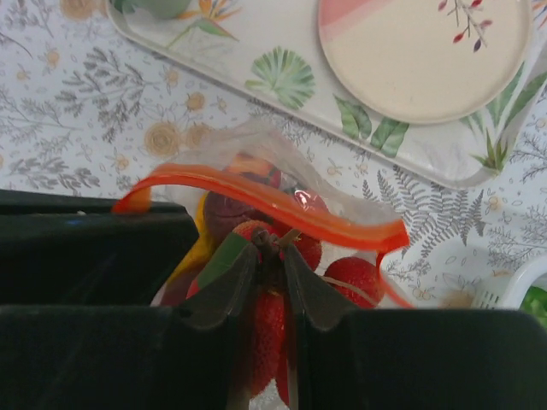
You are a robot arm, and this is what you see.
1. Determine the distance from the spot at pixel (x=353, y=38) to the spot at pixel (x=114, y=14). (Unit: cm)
25.4 cm
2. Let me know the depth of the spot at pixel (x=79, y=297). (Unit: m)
0.091 m
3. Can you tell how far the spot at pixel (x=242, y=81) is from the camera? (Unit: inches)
14.0 in
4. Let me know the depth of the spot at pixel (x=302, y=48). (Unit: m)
0.348 m
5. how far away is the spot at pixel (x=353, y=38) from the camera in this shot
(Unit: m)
0.336 m
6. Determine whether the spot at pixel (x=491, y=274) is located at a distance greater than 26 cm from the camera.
Yes
